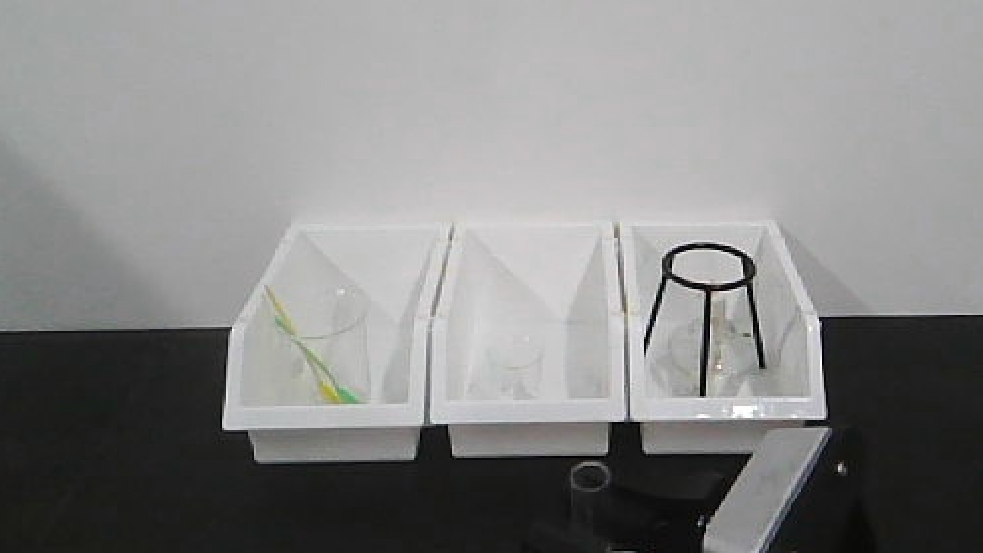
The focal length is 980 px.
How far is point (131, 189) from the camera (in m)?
0.931
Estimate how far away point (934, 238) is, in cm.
97.2
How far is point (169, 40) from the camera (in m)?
0.874
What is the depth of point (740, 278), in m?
0.957
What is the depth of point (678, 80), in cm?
89.5
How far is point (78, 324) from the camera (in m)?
0.982
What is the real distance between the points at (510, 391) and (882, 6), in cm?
48.1
